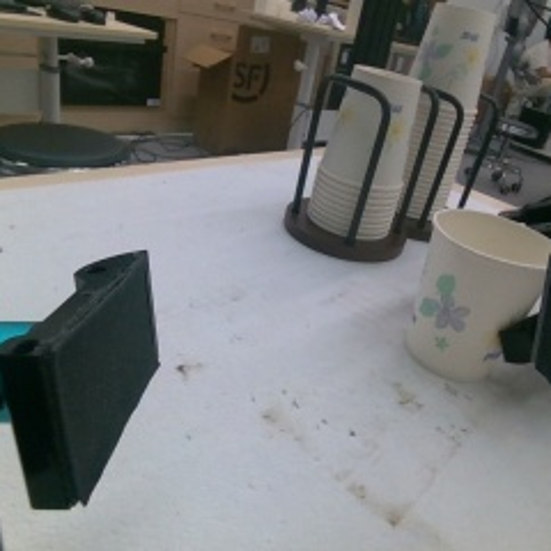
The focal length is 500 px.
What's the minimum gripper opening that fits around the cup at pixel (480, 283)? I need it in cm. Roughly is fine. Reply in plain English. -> 5 cm
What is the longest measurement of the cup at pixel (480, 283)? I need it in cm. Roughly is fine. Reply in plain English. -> 10 cm, roughly.
